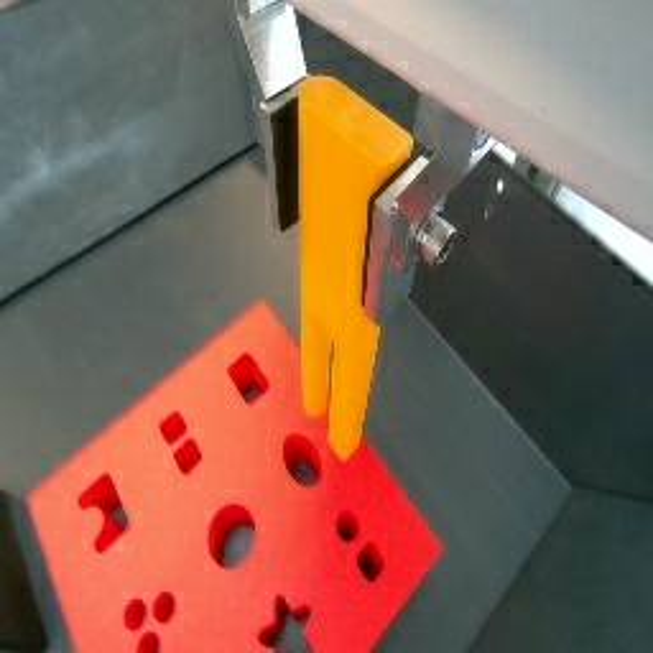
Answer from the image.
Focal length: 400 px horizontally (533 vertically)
Pixel (151, 460) is at a depth of 32 cm.
Pixel (154, 414) has a depth from the camera of 34 cm.
Relative to the camera, pixel (126, 57) sits at a depth of 49 cm.
Given pixel (62, 85) and pixel (513, 529), the farther one from the lens is pixel (62, 85).
